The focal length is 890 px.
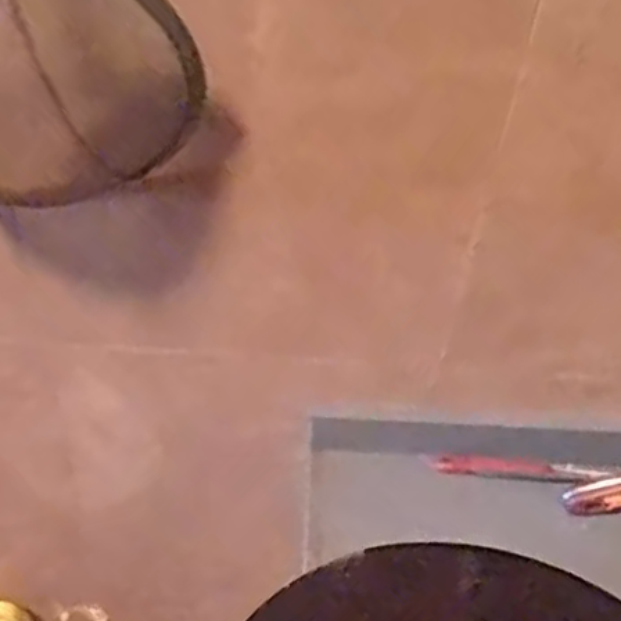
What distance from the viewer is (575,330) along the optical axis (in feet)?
2.129

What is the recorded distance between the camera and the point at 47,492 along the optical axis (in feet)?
3.538

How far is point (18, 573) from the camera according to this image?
1.130m

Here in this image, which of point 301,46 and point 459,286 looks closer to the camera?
point 301,46

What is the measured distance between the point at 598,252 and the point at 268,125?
230mm

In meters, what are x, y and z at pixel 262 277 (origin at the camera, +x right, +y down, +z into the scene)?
(-0.036, -0.022, 0.664)

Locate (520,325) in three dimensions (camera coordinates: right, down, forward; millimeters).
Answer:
(148, 12, 641)

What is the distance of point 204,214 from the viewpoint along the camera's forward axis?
61.9cm

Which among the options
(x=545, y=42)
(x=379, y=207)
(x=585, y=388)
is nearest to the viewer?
(x=545, y=42)

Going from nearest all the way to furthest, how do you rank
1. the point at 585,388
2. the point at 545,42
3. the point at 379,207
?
the point at 545,42, the point at 379,207, the point at 585,388

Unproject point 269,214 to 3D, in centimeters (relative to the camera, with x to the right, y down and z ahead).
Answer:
(-2.8, -6.3, 61.8)

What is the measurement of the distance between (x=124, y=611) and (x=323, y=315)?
2.201 ft

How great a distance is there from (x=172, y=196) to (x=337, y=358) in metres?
0.188

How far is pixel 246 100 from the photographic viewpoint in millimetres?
545

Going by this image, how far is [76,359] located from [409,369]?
269 mm

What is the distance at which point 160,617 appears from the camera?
3.749 ft

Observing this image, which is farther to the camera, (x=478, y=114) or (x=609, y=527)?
(x=609, y=527)

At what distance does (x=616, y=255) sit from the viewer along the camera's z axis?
0.605m

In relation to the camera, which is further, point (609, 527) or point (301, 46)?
point (609, 527)

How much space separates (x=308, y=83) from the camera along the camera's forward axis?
53.6 centimetres

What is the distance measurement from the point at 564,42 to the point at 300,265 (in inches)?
9.15

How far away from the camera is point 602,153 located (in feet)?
1.814

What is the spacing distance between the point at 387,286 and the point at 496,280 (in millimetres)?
78
